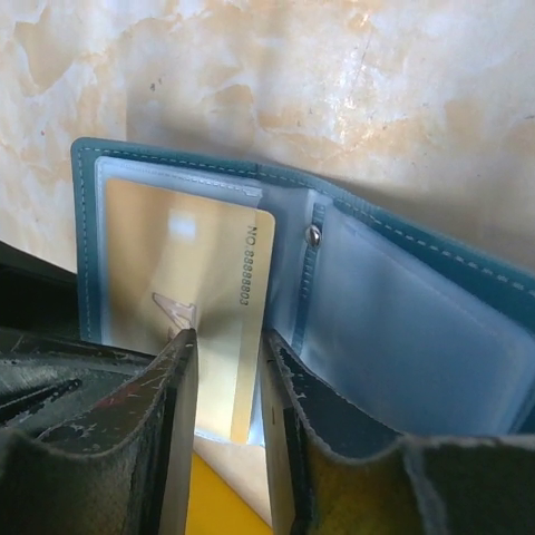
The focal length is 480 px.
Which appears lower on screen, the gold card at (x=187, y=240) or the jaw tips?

The jaw tips are lower in the shot.

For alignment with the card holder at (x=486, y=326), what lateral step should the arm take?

I'd say 5 centimetres to the right.

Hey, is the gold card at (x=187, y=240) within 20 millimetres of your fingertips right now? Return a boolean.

False

